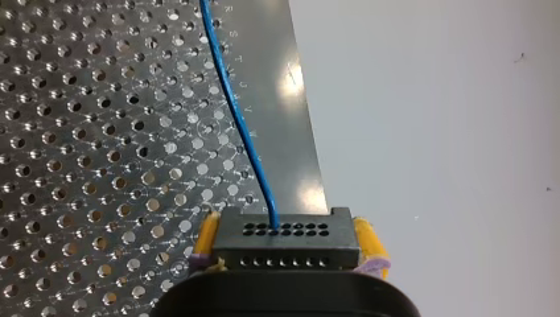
<question>How far from the camera would you say the spot at column 171, row 250 is, in centimeters? Format: JSON</question>
<answer>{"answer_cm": 29.4}</answer>
<question>What's the camera depth reading for the spot at column 38, row 111, in centimeters? Format: JSON</question>
<answer>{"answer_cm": 28.0}</answer>
<question>Guess how far the spot at column 135, row 93 is from the lens. I need it in centimeters. Format: JSON</question>
<answer>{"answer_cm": 29.5}</answer>
<question>Along the viewing direction, how far away is the spot at column 198, row 36, in centimeters? Format: JSON</question>
<answer>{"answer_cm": 30.7}</answer>
<question>Between the spot at column 60, row 141 and the spot at column 38, row 111, how far is it, in centimeters? Format: JSON</question>
<answer>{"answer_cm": 2.5}</answer>
